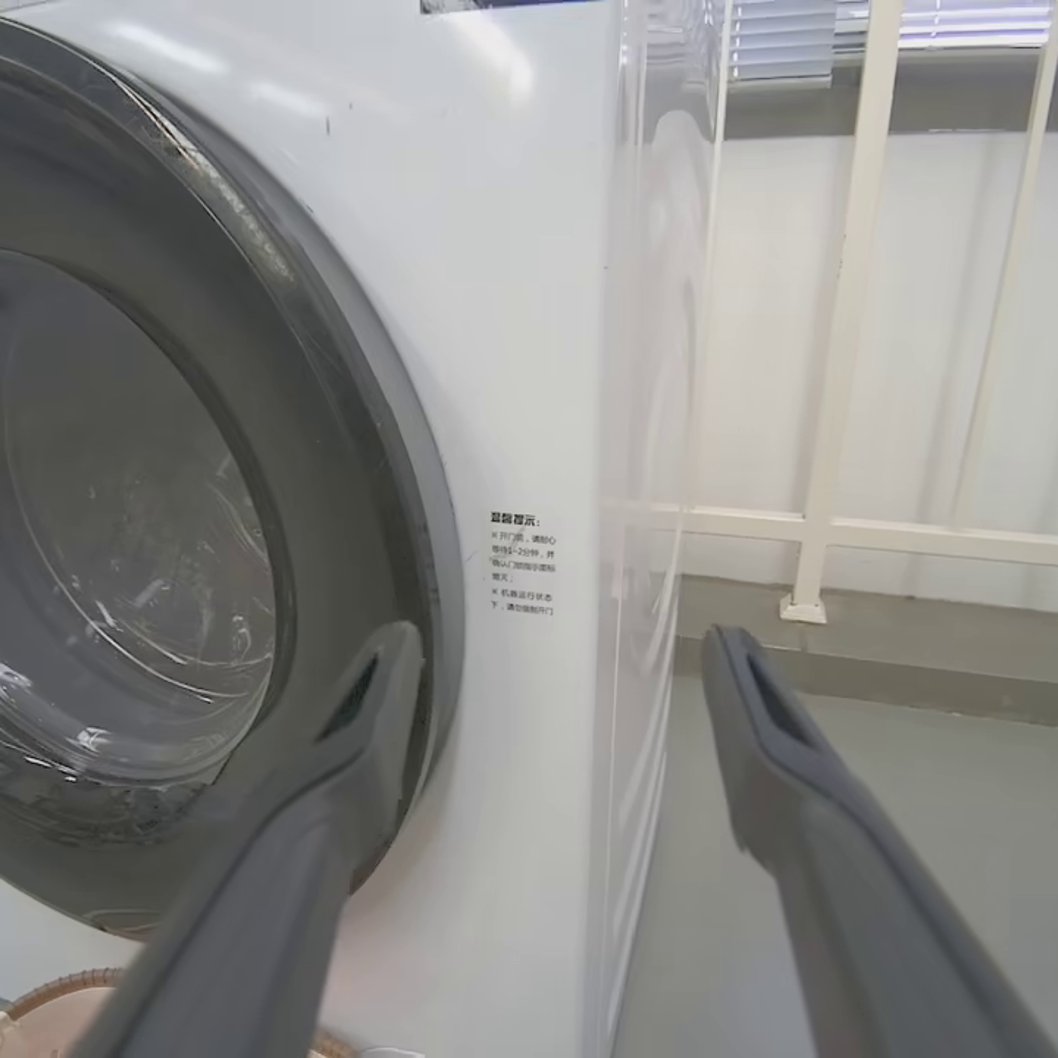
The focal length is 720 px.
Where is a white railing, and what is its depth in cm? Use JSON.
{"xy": [770, 523], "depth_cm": 107.1}
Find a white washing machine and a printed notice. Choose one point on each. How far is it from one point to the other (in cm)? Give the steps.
White washing machine: pixel (182, 296), depth ≈ 28.2 cm
Printed notice: pixel (522, 560), depth ≈ 31.1 cm
Difference across the image ≈ 17.0 cm
Depth difference = 31.1 − 28.2 = 2.9 cm
Straight-line distance = √(difference across the image² + depth difference²) = √(17.0² + 2.9²) = 17.2 cm
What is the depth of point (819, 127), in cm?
96.7
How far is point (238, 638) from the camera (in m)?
0.44
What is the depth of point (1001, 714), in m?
1.01
